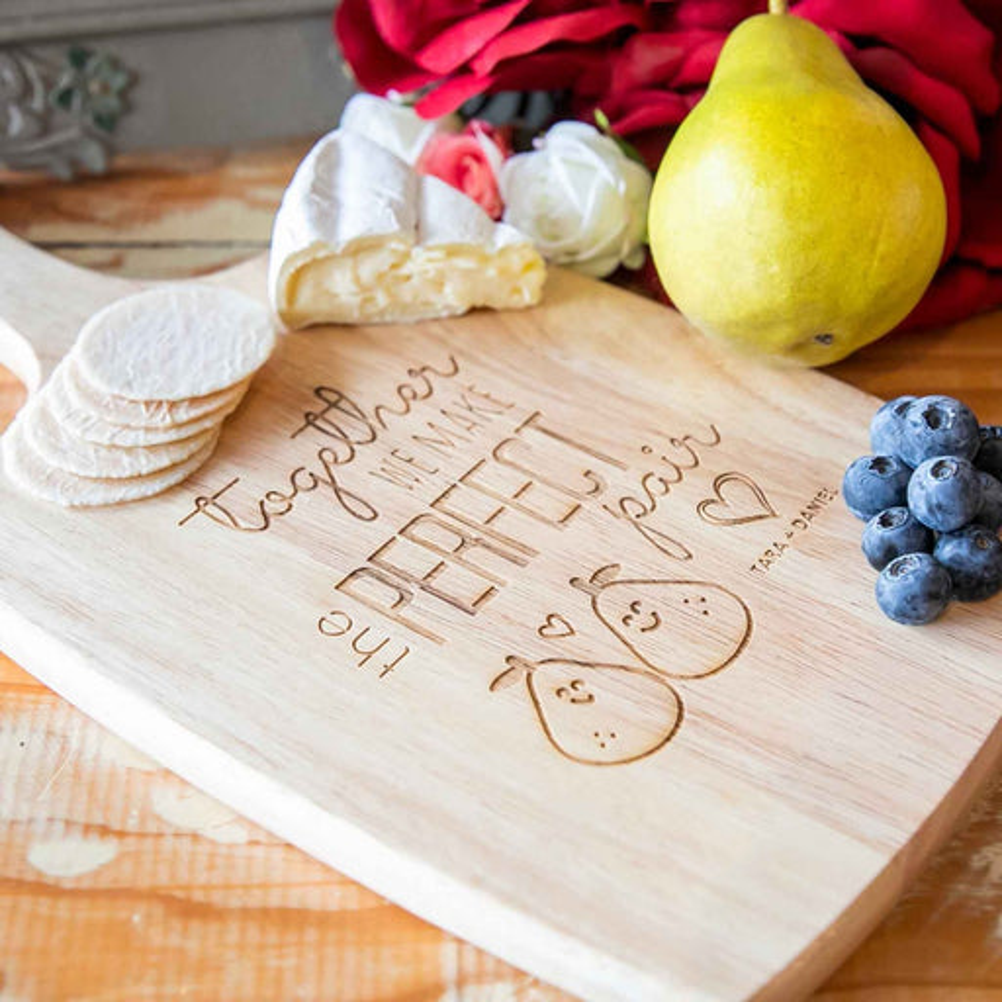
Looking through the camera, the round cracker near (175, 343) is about 0.48 metres away.
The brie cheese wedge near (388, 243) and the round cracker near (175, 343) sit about 0.06 metres from each other.
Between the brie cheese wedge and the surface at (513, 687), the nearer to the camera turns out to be the surface at (513, 687).
